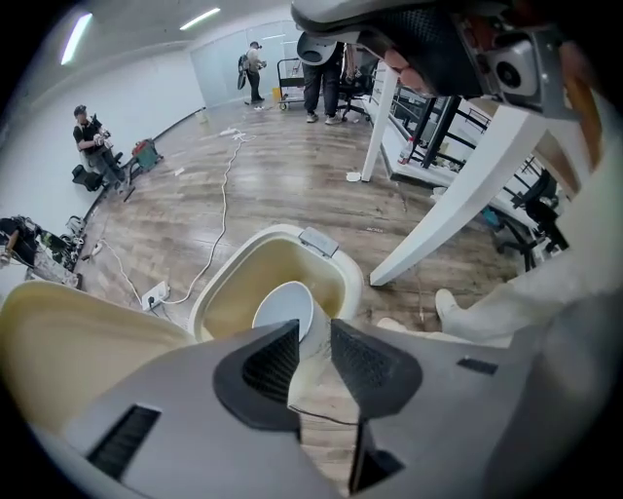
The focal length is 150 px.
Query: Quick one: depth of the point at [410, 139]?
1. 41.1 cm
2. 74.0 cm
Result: 2. 74.0 cm
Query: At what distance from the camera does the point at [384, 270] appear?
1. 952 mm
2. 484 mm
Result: 2. 484 mm
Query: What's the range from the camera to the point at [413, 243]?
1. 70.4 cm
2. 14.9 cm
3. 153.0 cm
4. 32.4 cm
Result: 4. 32.4 cm
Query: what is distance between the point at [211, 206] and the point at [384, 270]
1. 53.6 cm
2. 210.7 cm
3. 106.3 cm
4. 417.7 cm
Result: 3. 106.3 cm
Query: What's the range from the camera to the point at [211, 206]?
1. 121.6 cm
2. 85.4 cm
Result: 2. 85.4 cm
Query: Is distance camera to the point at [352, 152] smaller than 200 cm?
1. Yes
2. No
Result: 1. Yes
